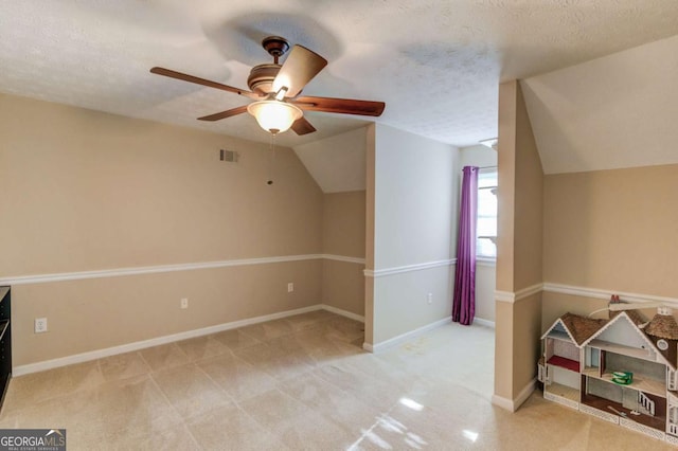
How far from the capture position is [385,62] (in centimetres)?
220

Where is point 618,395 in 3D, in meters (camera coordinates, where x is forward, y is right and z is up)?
(2.49, 2.09, -1.27)

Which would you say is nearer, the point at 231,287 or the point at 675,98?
the point at 675,98

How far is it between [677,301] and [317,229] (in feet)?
12.9

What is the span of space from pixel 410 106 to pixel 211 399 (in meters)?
2.97

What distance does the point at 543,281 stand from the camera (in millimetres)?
2934

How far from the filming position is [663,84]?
6.75 feet

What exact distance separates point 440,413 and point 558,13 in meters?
2.57

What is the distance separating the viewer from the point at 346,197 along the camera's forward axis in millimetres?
4820

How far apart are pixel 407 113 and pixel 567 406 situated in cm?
276

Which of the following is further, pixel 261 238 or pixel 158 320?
pixel 261 238

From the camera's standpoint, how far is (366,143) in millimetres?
3904

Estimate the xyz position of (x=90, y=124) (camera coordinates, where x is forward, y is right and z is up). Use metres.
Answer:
(3.25, -2.42, 0.99)

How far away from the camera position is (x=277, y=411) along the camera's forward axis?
2.45m

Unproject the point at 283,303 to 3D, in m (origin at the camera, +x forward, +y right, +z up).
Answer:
(4.77, -0.80, -1.12)

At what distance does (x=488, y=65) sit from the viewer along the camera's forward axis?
7.27 feet

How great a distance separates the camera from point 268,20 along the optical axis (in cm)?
174

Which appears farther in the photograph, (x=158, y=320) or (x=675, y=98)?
(x=158, y=320)

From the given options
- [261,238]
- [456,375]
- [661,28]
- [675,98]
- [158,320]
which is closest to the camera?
[661,28]

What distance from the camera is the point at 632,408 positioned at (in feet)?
7.82

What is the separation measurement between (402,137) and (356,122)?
602 millimetres

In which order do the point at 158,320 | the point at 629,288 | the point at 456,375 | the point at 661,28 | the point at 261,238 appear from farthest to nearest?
the point at 261,238
the point at 158,320
the point at 456,375
the point at 629,288
the point at 661,28

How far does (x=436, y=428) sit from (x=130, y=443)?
1977 mm
